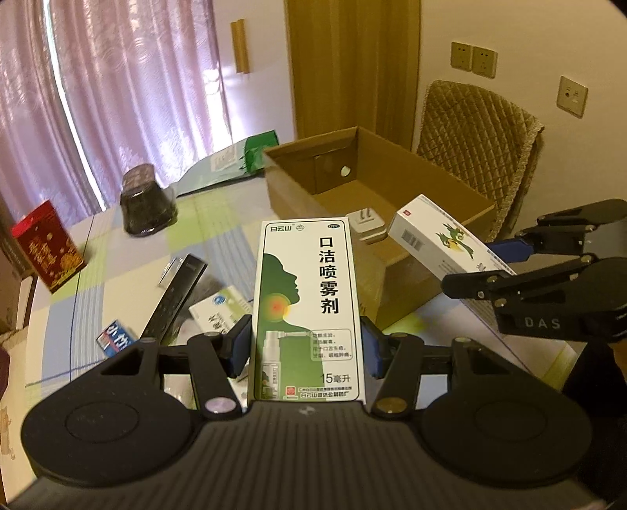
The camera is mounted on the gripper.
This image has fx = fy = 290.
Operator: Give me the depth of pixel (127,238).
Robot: about 53.8 centimetres
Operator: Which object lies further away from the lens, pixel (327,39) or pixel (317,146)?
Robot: pixel (327,39)
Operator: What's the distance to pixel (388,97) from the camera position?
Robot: about 86.4 centimetres
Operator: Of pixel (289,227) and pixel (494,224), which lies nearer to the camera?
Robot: pixel (289,227)
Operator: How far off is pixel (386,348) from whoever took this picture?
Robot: about 10.9 centimetres
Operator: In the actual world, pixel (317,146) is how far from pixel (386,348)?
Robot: about 48.5 centimetres
